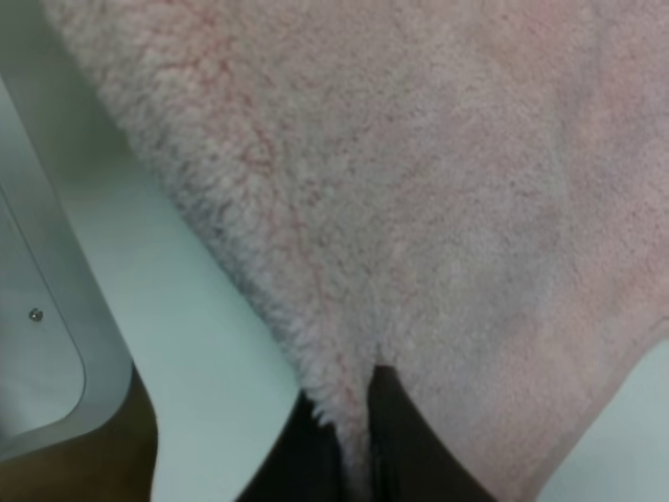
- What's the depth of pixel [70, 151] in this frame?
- 24.4 cm
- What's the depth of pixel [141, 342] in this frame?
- 26.4 cm
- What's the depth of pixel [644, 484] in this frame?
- 25.8 cm
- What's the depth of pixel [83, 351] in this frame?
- 26.6 cm
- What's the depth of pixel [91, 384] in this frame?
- 26.9 cm
